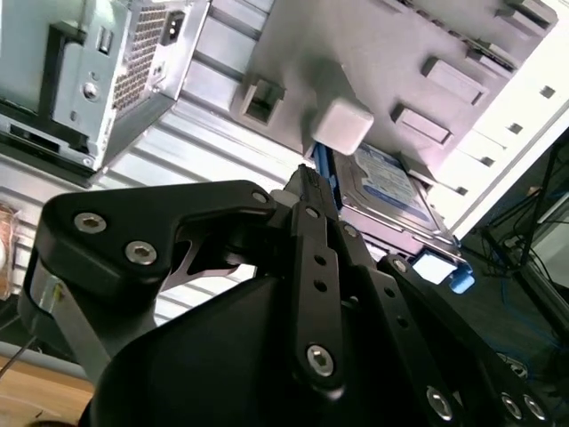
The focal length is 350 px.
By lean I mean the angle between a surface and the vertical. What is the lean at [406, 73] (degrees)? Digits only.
87
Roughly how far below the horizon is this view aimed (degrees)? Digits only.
58
